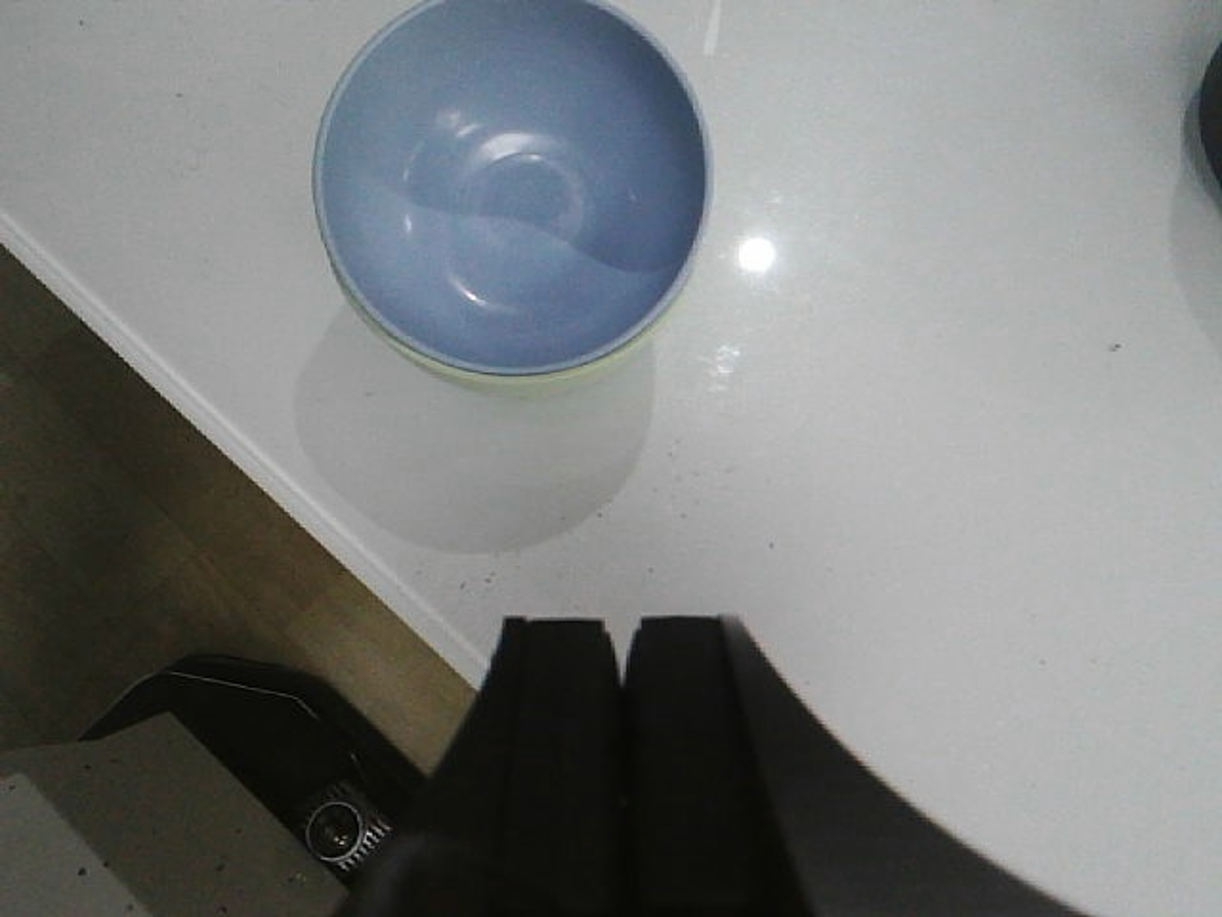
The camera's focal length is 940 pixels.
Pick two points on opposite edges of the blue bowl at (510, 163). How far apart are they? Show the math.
Actual size ≈ 13.2 cm
Opposite edges: (316, 188), (705, 188)
Size in pixels = 705 - 316 = 389 px
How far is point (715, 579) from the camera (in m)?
0.351
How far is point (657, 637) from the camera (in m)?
0.111
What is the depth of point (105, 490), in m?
1.089
